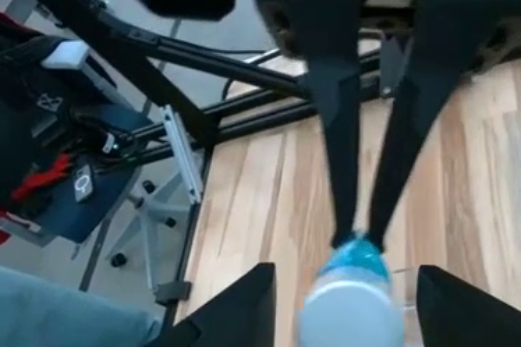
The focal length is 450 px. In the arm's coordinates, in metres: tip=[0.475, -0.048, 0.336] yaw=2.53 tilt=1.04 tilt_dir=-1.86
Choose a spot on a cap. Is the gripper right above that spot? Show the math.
Cap: pixel (348, 328)
Spot straight below the gripper: (348, 281)
Offset right in the image ~ 0.006 m
Offset up in the image ~ -0.017 m
Image right, in the arm's axes = (cos(yaw), sin(yaw)) = (cos(2.53), sin(2.53)) = (-0.819, 0.574)
Image up, in the arm's axes = (-sin(yaw), cos(yaw)) = (-0.574, -0.819)
Move = offset right * image right + offset up * image up = 0.006 * (-0.819, 0.574) + (-0.017) * (-0.574, -0.819) = (0.005, 0.017) m
New position = tip + move = (0.475, -0.048) + (0.005, 0.017) = (0.480, -0.031) m
Distance to move = sqrt(0.005**2 + 0.017**2) = 0.018 m
Lined up (within 0.02 m)? 0.018 < 0.02, so yes
